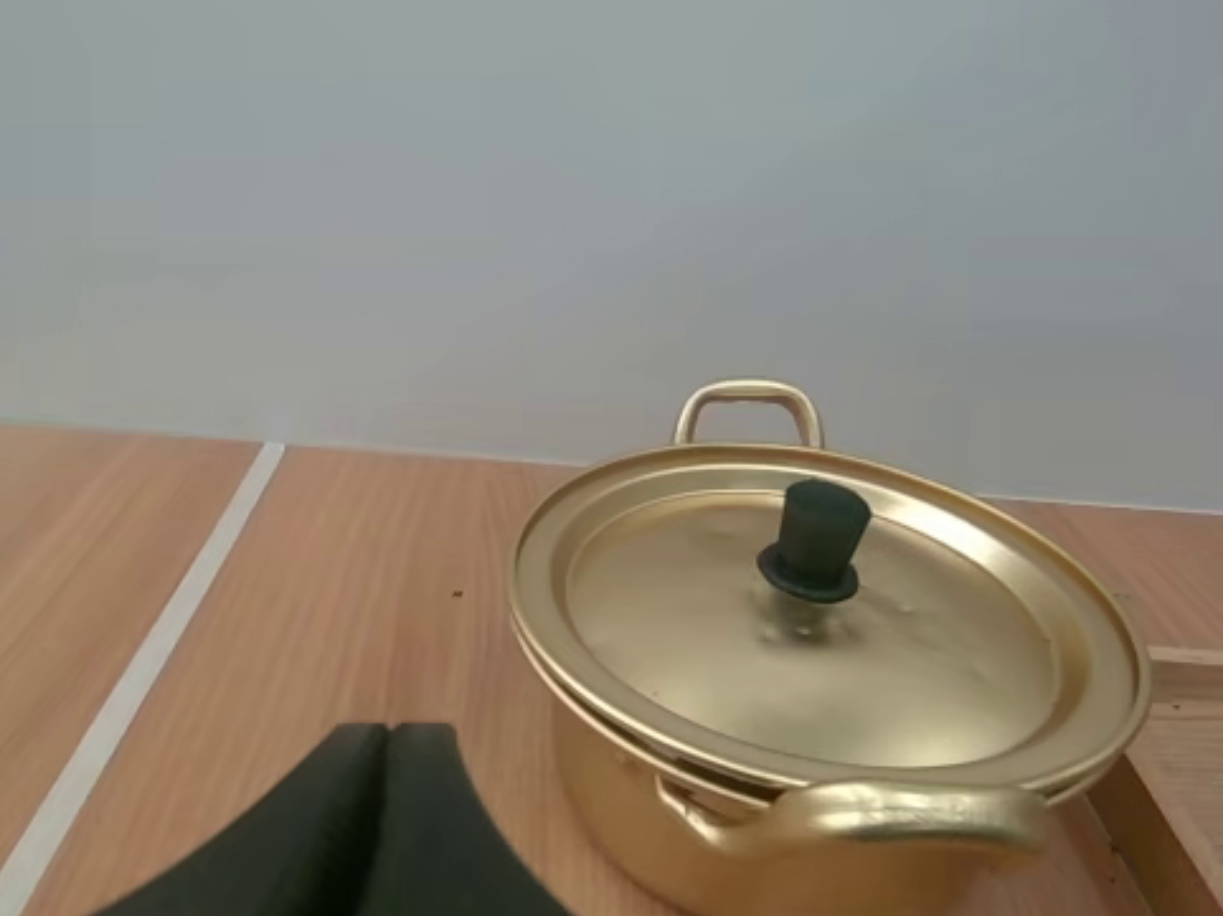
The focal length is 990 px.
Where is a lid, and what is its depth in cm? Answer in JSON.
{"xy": [795, 615], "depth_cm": 26.2}
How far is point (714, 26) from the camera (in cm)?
38.0
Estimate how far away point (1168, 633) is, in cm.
39.2
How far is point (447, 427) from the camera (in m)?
0.49
